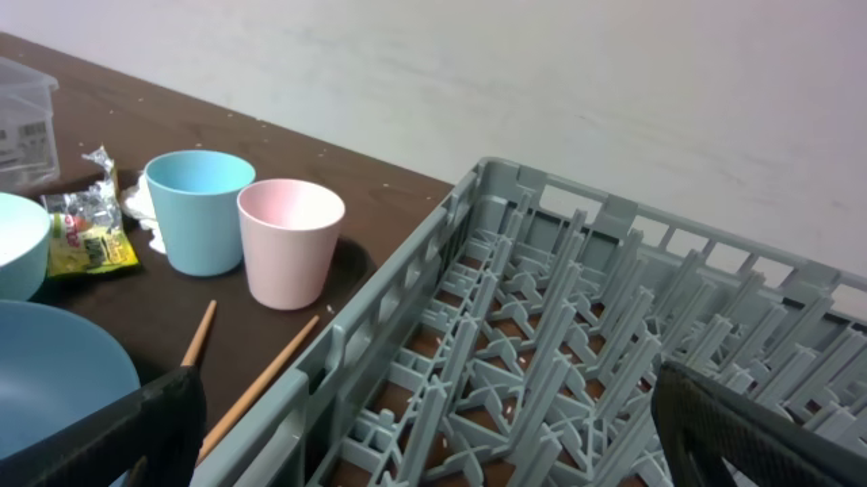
Q: Suppose a fan blew on the blue plate at <68, 371> from the side that faces the centre of the picture. Which way would it get pushed, right or left?
[A] right
[B] left
A: [B] left
Q: If the image were rotated a full 360 degrees, which side would the light blue cup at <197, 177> be on, left or right?
[A] right
[B] left
A: [B] left
